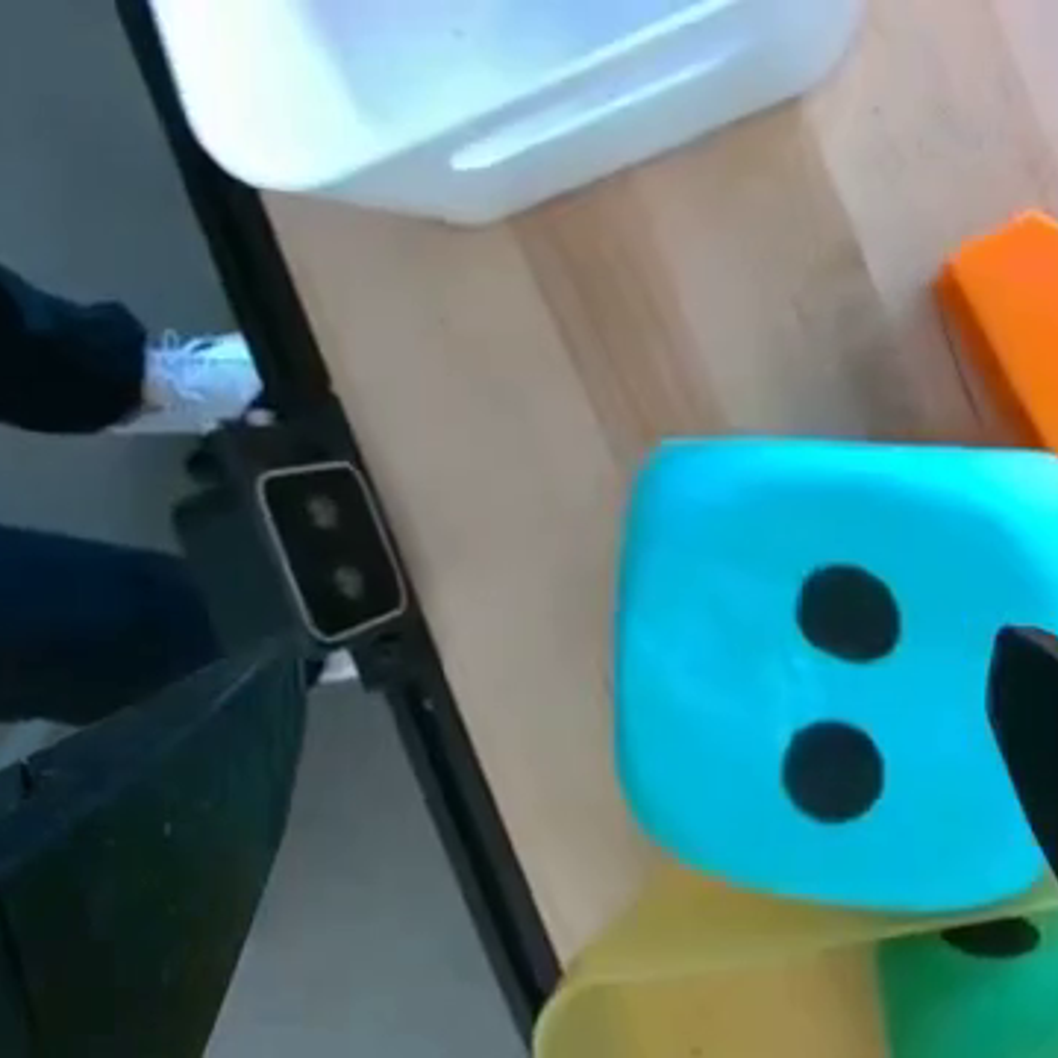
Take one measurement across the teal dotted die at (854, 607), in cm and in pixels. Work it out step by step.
Physical span ≈ 7.9 cm
Opposite edges: (840, 903), (863, 445)
Span in pixels = √((863 - 840)² + (903 - 445)²) = 459 px
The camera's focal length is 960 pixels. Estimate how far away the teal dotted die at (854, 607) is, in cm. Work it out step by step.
Distance = focal length × physical span / span in pixels = 960 × 7.9 / 459 = 16.5 cm
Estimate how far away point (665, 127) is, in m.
0.217
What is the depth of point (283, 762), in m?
0.098
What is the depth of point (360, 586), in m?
0.238
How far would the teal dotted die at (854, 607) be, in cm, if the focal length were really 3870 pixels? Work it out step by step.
Distance = focal length × physical span / span in pixels = 3870 × 7.9 / 459 = 66.6 cm
